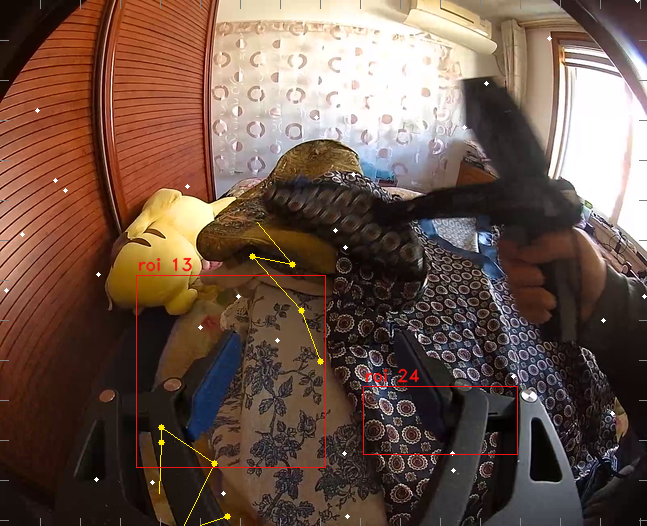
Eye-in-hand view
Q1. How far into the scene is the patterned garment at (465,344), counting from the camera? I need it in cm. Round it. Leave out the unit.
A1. 20

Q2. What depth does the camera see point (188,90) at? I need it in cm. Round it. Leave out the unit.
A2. 69

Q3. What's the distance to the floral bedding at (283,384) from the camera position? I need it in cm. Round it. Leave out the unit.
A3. 17

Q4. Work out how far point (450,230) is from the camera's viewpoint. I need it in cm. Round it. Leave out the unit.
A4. 41

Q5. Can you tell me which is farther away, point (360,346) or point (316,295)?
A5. point (316,295)

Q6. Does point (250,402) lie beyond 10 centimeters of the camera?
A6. yes

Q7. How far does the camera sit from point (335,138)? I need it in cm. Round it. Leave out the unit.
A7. 181

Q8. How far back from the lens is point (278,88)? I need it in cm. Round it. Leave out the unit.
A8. 154

